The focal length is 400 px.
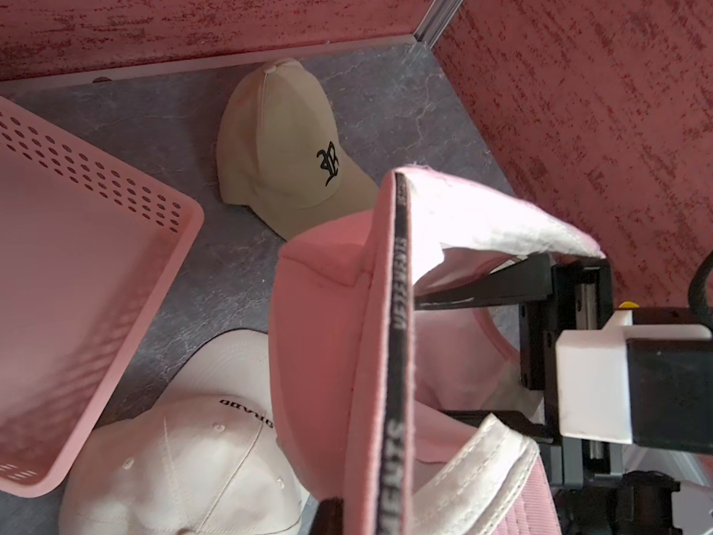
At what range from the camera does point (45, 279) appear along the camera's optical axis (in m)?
0.380

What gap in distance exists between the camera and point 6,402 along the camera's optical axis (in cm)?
33.5

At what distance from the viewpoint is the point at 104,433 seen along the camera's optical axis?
0.329 meters

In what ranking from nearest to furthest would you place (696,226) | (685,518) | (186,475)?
(186,475) < (685,518) < (696,226)

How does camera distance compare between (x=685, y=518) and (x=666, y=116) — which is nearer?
(x=685, y=518)

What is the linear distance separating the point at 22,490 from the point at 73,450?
0.111 ft

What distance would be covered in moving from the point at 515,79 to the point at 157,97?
594mm

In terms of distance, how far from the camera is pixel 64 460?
27.6 cm

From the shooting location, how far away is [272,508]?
0.296 metres

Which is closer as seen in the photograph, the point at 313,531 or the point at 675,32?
the point at 313,531

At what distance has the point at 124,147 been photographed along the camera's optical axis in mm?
466

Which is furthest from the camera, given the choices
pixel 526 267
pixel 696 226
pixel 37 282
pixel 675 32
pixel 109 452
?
pixel 696 226

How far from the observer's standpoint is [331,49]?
694 mm

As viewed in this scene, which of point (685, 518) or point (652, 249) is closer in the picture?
point (685, 518)

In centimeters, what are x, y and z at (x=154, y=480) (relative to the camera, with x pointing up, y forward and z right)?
(-14.0, 27.0, -14.1)

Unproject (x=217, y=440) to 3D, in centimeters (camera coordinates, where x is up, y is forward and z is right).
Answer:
(-12.5, 30.0, -10.7)

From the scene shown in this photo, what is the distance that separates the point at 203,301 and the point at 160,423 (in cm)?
15.9

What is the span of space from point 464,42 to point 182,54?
0.519m

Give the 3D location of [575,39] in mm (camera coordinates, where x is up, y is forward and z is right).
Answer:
(335, 652, 346)

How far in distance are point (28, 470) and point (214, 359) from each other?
6.64 inches

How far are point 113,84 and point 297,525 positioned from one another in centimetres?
50.1

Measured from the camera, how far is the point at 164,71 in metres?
0.532

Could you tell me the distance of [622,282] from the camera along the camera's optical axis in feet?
2.323
